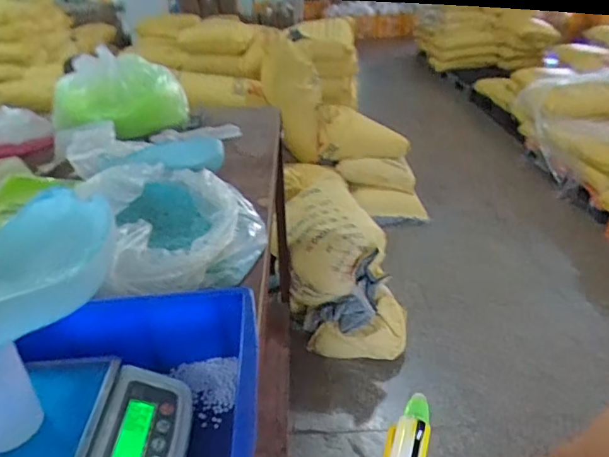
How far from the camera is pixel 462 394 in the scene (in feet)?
5.418

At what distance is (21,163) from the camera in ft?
4.061

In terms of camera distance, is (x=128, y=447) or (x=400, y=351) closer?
(x=128, y=447)

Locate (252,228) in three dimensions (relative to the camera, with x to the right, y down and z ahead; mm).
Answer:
(-84, 1, 795)

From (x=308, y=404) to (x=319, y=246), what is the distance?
52.0 cm

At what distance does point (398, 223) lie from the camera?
2605 millimetres

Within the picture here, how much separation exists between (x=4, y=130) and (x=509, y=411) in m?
1.720

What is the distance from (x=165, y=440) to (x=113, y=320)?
0.470 feet

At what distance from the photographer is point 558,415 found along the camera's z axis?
62.69 inches

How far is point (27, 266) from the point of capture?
1.445 feet

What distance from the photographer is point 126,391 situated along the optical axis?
0.499 m

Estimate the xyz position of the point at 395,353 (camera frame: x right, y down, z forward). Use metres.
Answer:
(0.325, 0.449, 1.757)

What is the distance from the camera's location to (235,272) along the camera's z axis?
72.6 centimetres

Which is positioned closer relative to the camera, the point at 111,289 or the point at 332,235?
the point at 111,289

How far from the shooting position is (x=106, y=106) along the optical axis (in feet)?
4.722

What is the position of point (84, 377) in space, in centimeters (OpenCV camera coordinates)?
(-22.8, 15.4, 50.9)

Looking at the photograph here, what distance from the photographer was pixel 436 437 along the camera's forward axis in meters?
1.475

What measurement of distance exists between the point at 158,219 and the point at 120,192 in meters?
0.077

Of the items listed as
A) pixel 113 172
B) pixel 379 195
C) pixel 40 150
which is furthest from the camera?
pixel 379 195

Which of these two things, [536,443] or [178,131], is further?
[536,443]

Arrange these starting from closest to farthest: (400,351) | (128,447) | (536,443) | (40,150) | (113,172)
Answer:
1. (128,447)
2. (113,172)
3. (40,150)
4. (536,443)
5. (400,351)

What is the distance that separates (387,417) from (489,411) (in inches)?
13.35

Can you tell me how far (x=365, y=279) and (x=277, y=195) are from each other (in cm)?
42.7
